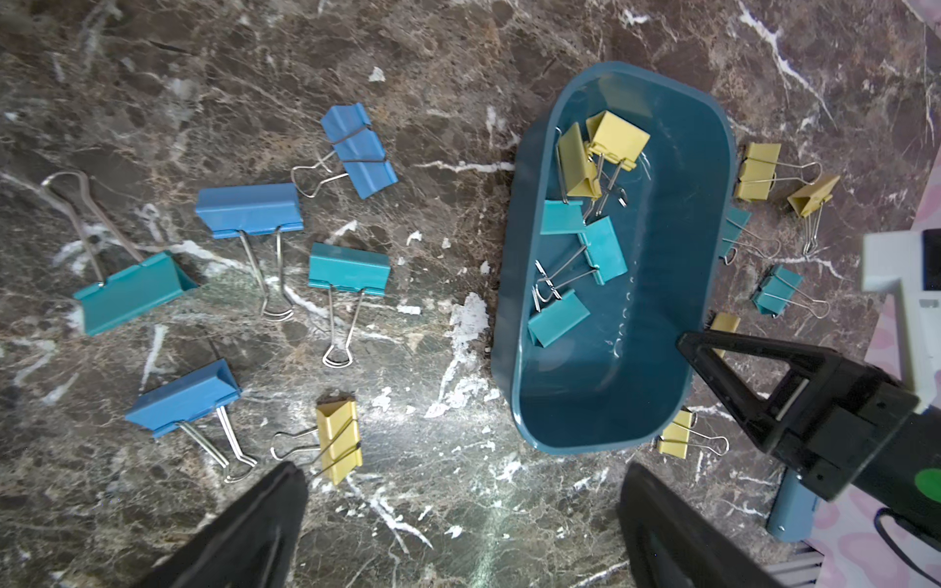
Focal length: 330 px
Okay, so there's the mustard yellow binder clip at pixel (756, 172). Is the teal clip at pixel (152, 282) closer to the camera than that, or farther?

Closer.

I need the blue clip at pixel (599, 239) at the mustard yellow binder clip at pixel (756, 172). Do I move it left or right in the picture?

Right.

Relative to the mustard yellow binder clip at pixel (756, 172), tell me if the teal clip at pixel (152, 282) is right or left in the image.

Left.

Depth from the camera, the blue clip at pixel (599, 239) as reference: is the teal clip at pixel (152, 282) farther or closer?

Closer.

The teal clip at pixel (152, 282) won't move. To reach it, does the mustard yellow binder clip at pixel (756, 172) go up or down in the image?

Down.

